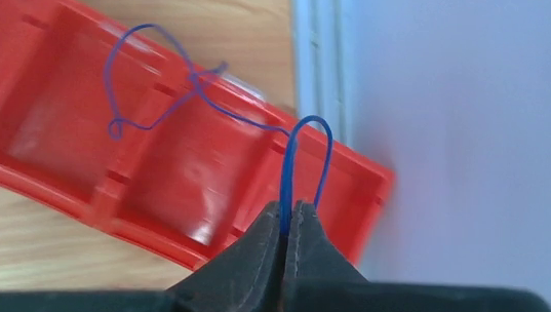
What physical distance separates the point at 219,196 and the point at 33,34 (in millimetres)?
231

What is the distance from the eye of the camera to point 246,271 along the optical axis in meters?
0.087

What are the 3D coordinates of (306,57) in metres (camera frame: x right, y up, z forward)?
(0.038, 0.118, 0.530)

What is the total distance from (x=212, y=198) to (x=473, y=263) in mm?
272

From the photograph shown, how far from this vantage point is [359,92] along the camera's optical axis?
552mm

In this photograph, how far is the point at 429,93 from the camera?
1.297ft

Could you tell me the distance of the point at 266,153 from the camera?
435 mm

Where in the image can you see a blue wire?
(286, 174)

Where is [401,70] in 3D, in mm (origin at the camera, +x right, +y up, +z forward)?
(129, 87, 443)

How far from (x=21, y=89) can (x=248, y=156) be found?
225 mm

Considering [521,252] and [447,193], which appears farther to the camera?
[447,193]

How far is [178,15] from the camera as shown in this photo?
0.490 meters

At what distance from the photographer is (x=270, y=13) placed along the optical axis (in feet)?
1.682

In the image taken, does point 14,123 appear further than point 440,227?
Yes

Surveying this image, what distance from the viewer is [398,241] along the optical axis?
462mm

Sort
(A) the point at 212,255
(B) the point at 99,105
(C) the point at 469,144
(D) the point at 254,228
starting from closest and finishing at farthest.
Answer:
(D) the point at 254,228, (C) the point at 469,144, (A) the point at 212,255, (B) the point at 99,105

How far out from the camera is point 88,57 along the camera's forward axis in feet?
1.531

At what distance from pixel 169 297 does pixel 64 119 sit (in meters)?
0.469
